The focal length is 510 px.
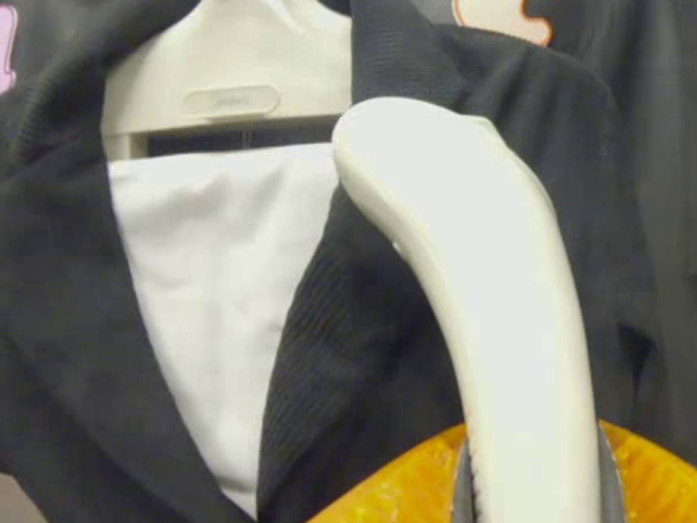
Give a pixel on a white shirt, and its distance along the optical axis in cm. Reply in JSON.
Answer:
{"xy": [214, 282], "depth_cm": 21.8}

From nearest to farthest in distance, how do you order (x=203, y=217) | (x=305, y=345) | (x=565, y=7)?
(x=305, y=345) < (x=203, y=217) < (x=565, y=7)

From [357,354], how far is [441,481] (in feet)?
0.279

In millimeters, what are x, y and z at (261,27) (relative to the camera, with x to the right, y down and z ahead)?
(-55, -132, 235)

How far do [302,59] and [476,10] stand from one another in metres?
0.641

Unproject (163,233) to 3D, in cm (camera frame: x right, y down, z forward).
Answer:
(-8.6, -1.2, 21.9)

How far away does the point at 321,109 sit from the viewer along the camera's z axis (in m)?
0.227

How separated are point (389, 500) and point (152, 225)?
0.169 m

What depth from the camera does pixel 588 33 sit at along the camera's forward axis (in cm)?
73.4

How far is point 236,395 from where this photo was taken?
0.212 meters

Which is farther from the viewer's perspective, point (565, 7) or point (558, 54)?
point (565, 7)

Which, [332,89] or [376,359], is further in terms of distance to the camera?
[332,89]

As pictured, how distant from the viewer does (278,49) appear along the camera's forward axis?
23.3 centimetres

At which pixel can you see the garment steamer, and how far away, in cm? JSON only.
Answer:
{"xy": [498, 392], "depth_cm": 10.8}

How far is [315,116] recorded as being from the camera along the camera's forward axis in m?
0.227

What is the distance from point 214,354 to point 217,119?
12.0 centimetres

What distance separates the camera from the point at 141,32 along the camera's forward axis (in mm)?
239

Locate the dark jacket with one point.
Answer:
(56, 329)

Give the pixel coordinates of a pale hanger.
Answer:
(237, 51)

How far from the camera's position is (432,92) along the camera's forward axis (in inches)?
8.18

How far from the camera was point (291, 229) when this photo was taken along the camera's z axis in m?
0.212
